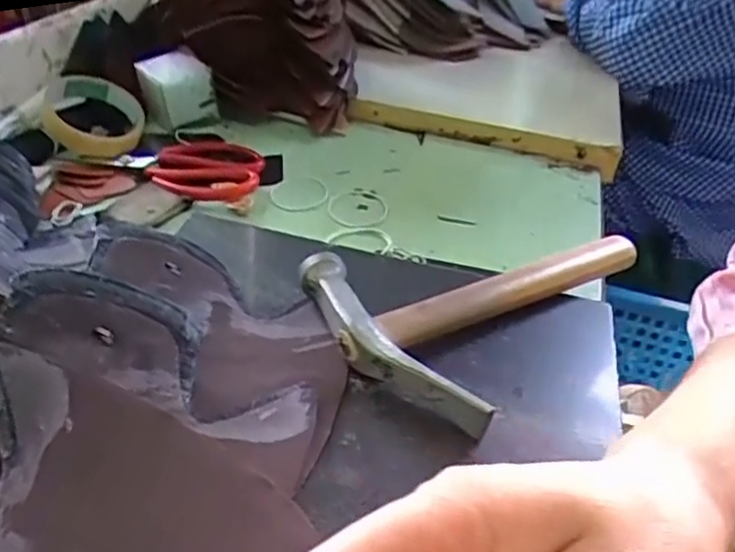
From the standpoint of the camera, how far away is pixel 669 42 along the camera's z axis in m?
0.79

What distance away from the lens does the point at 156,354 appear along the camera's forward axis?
1.021ft

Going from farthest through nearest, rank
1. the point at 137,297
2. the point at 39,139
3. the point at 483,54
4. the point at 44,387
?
the point at 483,54 → the point at 39,139 → the point at 137,297 → the point at 44,387

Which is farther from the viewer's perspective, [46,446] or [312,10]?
[312,10]

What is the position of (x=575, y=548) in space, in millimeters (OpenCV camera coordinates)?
(51, 67, 160)

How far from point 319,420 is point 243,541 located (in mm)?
73

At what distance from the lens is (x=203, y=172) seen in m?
0.56

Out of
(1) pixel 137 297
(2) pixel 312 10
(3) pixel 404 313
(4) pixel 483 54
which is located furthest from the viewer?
(4) pixel 483 54

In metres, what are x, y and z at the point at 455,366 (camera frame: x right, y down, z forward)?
(0.049, 0.050, 0.366)

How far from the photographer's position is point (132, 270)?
348 millimetres

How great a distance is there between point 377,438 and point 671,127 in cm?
76.3

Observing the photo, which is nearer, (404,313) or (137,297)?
(137,297)

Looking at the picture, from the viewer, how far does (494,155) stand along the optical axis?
656mm

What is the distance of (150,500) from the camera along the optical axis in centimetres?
26.6

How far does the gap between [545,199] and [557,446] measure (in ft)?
1.22

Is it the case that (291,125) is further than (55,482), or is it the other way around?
(291,125)

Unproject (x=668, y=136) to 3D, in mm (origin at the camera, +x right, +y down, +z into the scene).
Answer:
(418, -194, 906)

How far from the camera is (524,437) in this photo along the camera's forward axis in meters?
0.33

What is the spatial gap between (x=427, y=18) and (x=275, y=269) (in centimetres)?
48.2

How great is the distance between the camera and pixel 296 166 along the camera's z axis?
0.60m

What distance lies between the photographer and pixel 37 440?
0.26 meters

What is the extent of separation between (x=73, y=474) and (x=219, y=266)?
16.7 centimetres

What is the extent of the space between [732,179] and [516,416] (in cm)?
81.1
